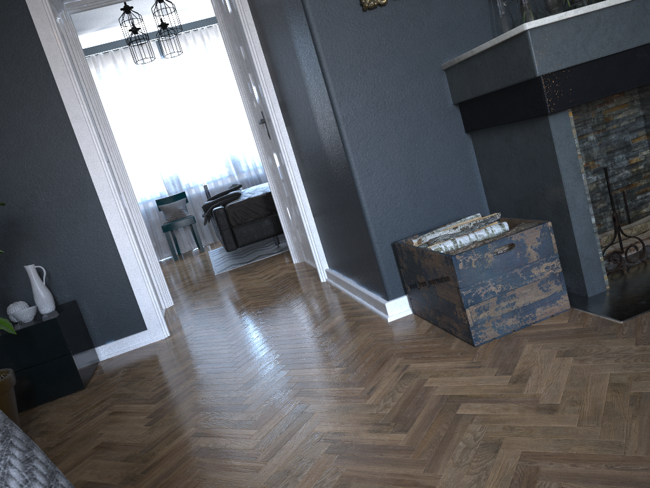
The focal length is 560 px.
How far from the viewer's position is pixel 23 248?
3.12m

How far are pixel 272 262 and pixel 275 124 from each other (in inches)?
67.3

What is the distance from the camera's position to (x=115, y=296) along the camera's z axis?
10.7 feet

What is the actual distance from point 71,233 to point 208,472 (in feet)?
6.70

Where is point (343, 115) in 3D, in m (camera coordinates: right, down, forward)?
(0.08, -0.56, 2.30)

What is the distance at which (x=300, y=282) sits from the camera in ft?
12.2

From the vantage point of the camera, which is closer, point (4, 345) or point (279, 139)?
point (4, 345)

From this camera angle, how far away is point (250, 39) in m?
3.26

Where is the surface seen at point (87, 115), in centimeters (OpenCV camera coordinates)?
(-131, -76, 311)

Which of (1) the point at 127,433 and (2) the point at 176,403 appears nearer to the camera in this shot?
(1) the point at 127,433

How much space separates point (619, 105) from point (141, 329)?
9.08 ft

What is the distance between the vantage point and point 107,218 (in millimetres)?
3170

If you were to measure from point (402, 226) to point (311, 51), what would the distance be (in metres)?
0.82

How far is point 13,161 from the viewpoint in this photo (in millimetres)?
3063

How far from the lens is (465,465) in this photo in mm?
1288

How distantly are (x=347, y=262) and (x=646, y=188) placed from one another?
1.46 metres

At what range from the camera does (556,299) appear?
194 centimetres

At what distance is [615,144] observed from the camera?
2565mm

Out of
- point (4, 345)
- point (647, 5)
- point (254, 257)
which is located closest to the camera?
point (647, 5)

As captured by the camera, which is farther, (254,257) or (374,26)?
(254,257)

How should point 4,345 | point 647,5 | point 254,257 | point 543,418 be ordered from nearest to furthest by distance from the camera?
point 543,418 → point 647,5 → point 4,345 → point 254,257

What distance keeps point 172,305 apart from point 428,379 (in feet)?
9.50

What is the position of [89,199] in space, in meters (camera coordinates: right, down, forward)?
(-1.33, -0.30, 3.17)
